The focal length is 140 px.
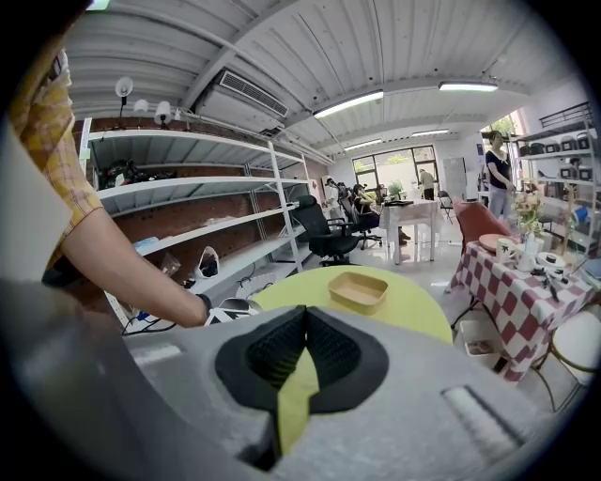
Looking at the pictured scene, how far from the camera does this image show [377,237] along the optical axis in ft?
9.148

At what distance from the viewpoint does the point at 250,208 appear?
2232 millimetres

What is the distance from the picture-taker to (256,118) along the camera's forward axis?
72.92 inches

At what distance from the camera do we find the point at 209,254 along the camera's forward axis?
118.6 cm

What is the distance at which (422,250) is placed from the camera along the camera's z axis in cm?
188.4

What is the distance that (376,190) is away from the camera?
204.27 inches

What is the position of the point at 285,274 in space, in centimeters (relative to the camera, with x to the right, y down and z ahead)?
(-23.9, 52.4, 193.2)

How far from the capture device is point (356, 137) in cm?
359.5

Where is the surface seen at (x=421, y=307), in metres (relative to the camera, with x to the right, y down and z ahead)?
(0.309, 0.185, 0.288)

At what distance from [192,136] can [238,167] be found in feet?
3.815

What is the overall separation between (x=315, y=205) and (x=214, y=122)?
192.9 cm

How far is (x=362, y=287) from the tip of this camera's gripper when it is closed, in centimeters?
40.6

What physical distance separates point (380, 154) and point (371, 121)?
6.518ft

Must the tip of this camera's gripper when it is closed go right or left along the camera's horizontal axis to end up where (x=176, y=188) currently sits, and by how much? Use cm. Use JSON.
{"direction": "left", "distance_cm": 105.1}

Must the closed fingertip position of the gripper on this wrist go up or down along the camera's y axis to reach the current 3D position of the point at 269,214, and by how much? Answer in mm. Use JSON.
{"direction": "up", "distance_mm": 333}

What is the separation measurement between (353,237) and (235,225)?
1.712 metres

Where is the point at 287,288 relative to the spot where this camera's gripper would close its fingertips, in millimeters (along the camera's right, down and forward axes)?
(-55, 155, 444)

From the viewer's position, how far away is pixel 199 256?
59.84 inches

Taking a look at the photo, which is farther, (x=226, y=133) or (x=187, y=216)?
(x=226, y=133)

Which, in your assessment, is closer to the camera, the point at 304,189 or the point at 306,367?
the point at 306,367

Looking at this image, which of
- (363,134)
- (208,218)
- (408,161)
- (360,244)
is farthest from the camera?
(408,161)

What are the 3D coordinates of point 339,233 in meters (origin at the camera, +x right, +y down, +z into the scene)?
(0.567, -0.058, 2.181)

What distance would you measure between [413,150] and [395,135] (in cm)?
106.9

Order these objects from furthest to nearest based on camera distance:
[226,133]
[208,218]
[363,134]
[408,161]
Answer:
[408,161] → [363,134] → [226,133] → [208,218]

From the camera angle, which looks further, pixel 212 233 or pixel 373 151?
pixel 373 151

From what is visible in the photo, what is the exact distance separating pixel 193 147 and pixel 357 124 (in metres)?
3.985

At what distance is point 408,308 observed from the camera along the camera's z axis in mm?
303
